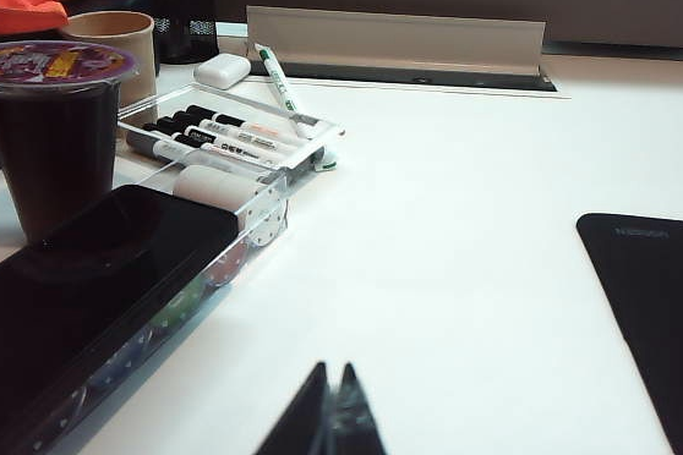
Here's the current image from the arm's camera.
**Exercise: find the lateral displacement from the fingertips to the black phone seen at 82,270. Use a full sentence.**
The lateral shift required before the jaws line up with the black phone seen at 82,270 is 13.3 cm to the left.

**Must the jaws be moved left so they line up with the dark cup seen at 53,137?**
yes

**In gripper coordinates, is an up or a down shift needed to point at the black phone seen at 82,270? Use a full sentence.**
In the tool frame, pointing straight at the black phone seen at 82,270 requires the gripper to move down.

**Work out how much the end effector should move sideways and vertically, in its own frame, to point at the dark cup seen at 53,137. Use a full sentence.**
The alignment correction needed for the dark cup seen at 53,137 in the tool frame is 17.8 cm to the left and 5.9 cm down.

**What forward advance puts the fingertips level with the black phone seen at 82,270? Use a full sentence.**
Along the tool axis, the black phone seen at 82,270 sits beyond the tool tip by 13.7 cm.

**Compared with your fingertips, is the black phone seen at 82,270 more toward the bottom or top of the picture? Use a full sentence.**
The black phone seen at 82,270 is closer to the top edge than the fingertips.

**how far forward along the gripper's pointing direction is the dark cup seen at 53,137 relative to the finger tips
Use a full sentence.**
The dark cup seen at 53,137 lies ahead of the gripper tips, along the gripper axis, by 21.2 cm.

